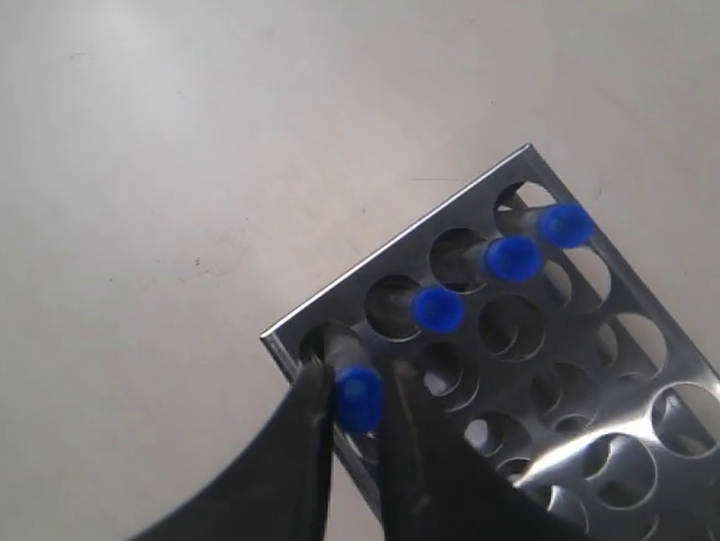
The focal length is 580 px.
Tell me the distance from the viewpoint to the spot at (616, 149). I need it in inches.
It's about 10.7 inches away.
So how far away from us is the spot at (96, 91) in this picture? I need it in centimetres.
About 28.8 centimetres from the camera.
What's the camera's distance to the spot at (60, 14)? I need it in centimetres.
29.5 centimetres.
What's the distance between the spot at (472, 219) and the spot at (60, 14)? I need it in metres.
I'd say 0.247 metres.
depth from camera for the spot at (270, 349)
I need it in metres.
0.183 metres, roughly.
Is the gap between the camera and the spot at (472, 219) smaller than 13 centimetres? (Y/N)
N
